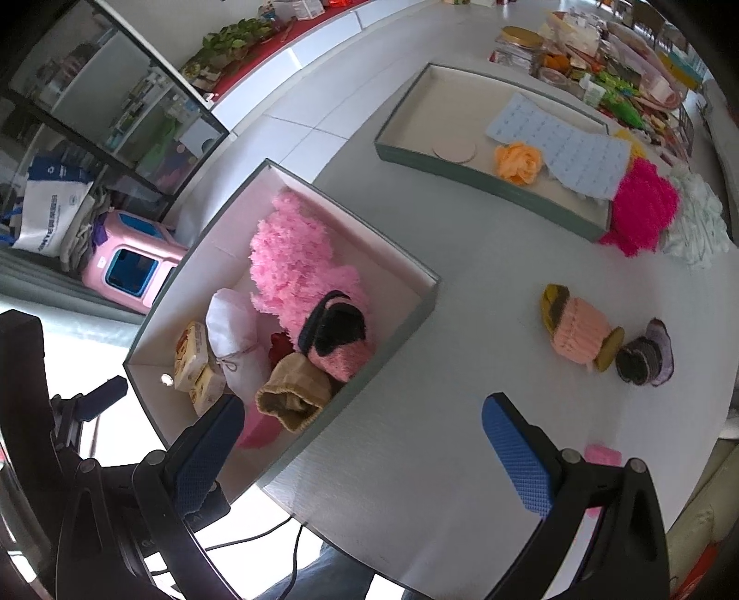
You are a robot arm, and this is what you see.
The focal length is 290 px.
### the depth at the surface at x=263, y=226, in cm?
25 cm

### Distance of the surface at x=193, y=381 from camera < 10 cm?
no

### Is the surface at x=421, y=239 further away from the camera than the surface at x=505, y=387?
yes

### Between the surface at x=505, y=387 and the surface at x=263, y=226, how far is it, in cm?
28 cm

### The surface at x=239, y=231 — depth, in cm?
27 cm

